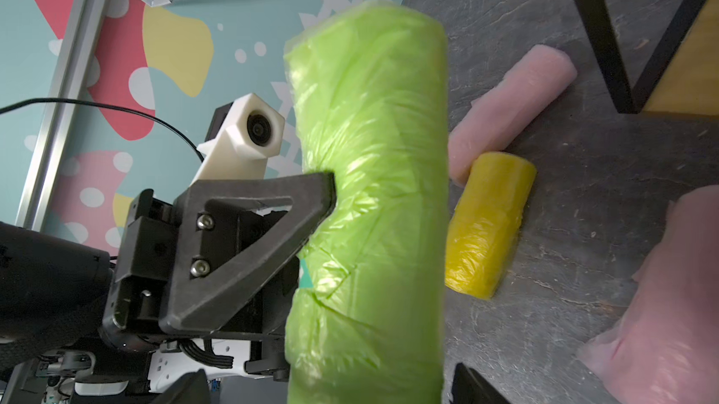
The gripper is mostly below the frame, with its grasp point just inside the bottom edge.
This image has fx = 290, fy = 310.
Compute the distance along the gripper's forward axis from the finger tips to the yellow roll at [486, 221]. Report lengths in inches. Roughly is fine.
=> 7 in.
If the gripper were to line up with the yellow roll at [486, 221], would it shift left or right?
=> Right.
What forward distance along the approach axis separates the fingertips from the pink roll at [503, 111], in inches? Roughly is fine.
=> 10 in.
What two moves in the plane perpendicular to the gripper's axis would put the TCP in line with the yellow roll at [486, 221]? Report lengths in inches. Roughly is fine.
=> Right by 6 in, down by 1 in.
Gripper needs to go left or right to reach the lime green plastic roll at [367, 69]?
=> Right.
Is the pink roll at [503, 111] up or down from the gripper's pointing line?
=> Up.
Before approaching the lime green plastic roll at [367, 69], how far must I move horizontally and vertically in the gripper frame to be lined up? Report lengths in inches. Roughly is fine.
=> Right by 1 in, up by 4 in.
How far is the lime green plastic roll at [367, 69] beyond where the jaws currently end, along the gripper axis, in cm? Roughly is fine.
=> 4 cm.
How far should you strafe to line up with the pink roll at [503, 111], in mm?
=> Right by 176 mm.
